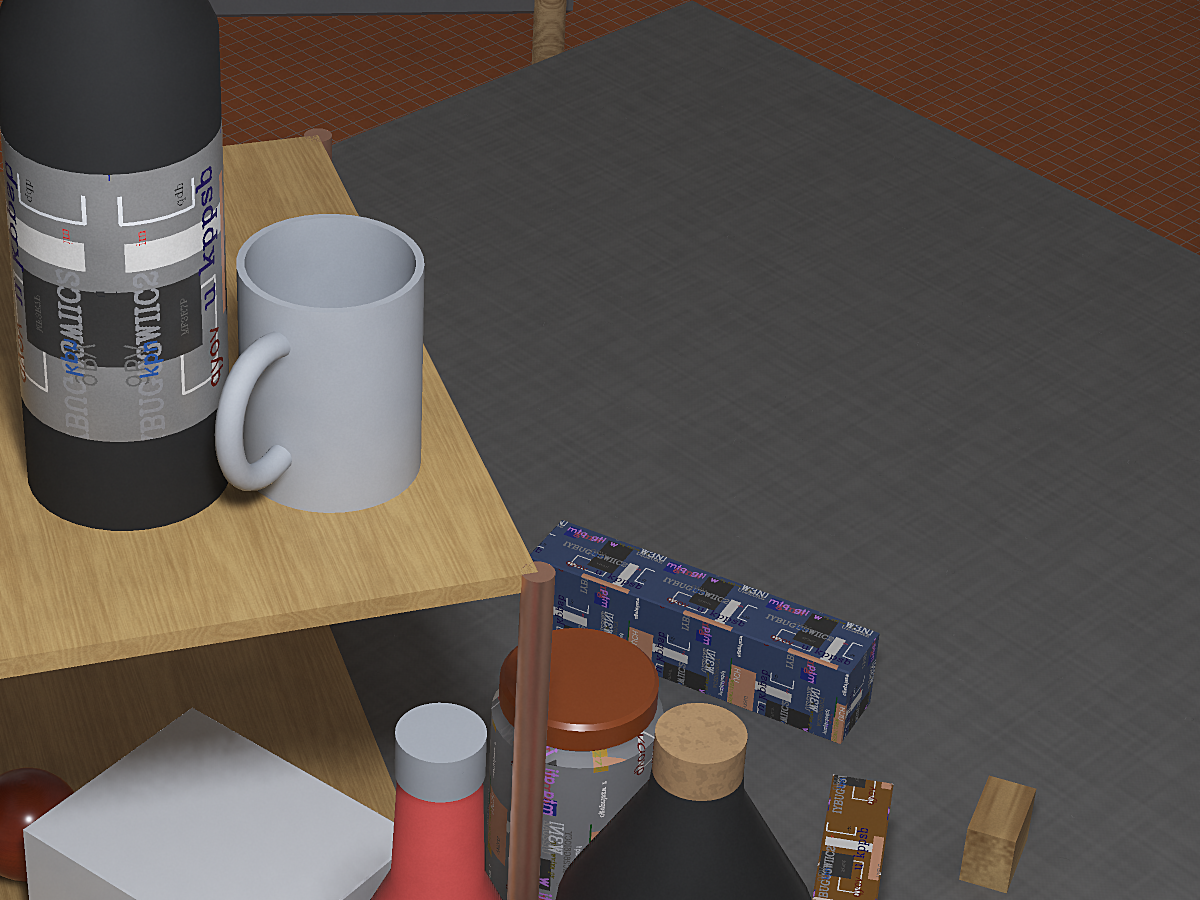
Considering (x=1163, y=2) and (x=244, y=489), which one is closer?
(x=244, y=489)

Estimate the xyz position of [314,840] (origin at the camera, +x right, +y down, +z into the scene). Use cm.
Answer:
(-12.2, 16.7, 124.7)

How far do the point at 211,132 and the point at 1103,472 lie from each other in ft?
2.45

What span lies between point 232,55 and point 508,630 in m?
2.46

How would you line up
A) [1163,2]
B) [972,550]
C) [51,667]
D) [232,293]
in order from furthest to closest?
1. [1163,2]
2. [972,550]
3. [232,293]
4. [51,667]

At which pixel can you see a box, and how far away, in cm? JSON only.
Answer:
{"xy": [715, 631], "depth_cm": 141.9}

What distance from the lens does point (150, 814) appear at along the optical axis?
49.42 inches

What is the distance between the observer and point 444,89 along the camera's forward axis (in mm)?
3777

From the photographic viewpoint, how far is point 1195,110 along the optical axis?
3832 mm

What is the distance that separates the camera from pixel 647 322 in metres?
1.72

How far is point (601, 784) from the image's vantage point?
1245mm

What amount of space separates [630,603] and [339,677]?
0.482ft

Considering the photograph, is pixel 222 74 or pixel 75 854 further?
pixel 222 74

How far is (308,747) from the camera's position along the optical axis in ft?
4.54

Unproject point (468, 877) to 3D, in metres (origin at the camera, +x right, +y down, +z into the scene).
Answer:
(-0.044, 0.143, 0.976)

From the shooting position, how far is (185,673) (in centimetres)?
142.4

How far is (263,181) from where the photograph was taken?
4.202 feet

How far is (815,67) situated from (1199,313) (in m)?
0.36
